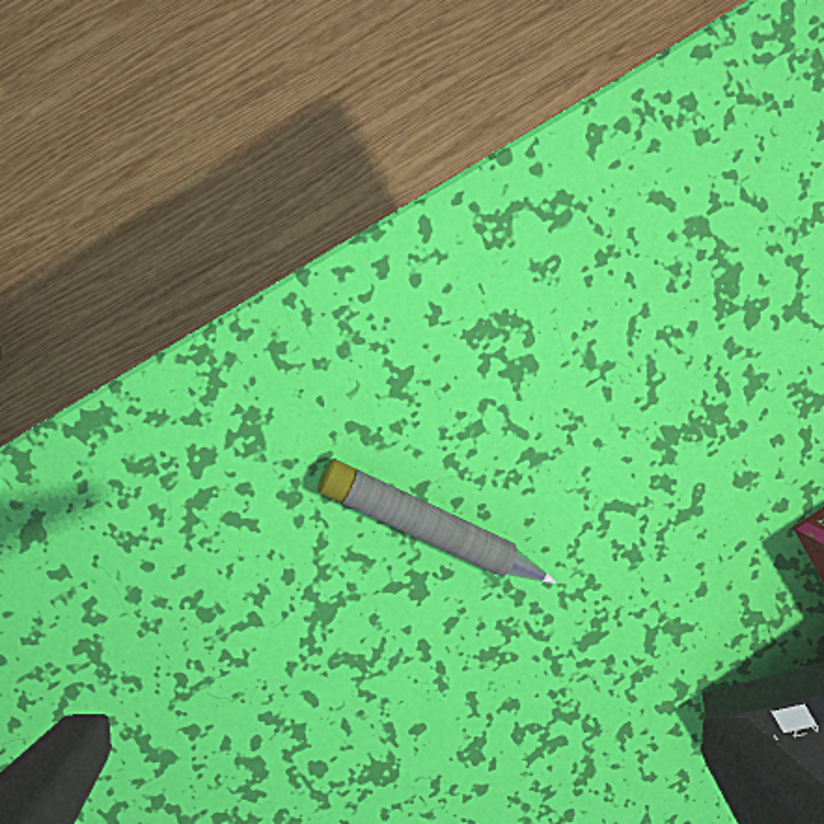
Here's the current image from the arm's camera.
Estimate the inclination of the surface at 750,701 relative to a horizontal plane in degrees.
89
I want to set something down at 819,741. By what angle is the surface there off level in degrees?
26
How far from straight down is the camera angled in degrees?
15
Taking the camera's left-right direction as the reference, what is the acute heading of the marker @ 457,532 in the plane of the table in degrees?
28
